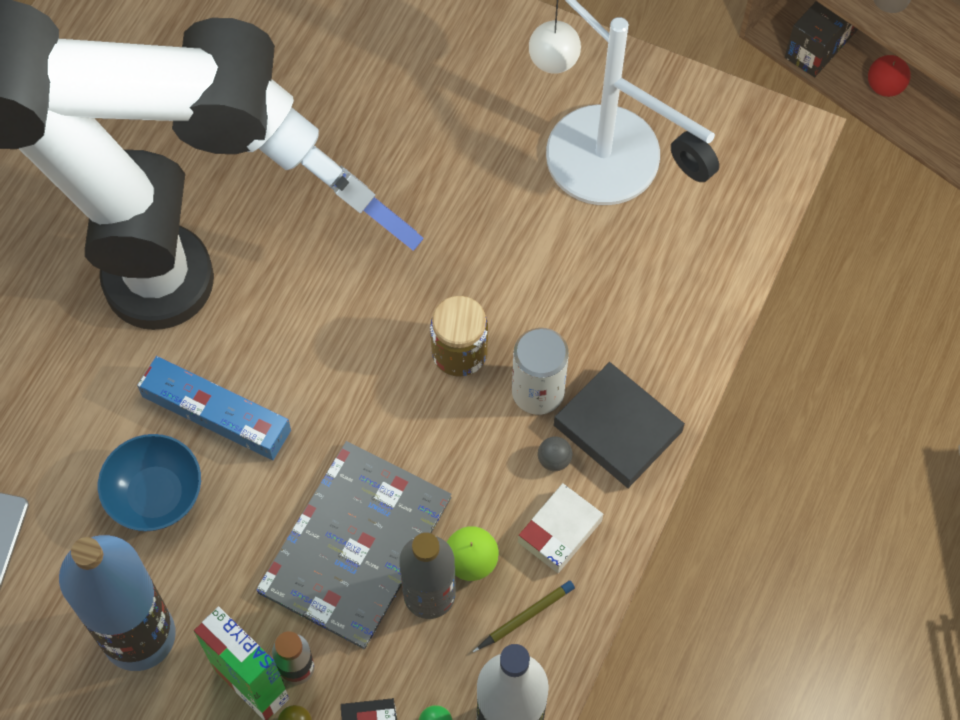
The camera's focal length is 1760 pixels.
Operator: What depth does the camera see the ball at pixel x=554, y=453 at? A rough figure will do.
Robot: about 214 centimetres
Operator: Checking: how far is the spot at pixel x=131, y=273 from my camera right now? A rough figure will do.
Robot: about 213 centimetres
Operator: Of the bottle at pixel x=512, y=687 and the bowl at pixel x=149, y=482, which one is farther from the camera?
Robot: the bowl
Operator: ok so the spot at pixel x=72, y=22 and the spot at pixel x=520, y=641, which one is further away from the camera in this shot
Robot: the spot at pixel x=72, y=22
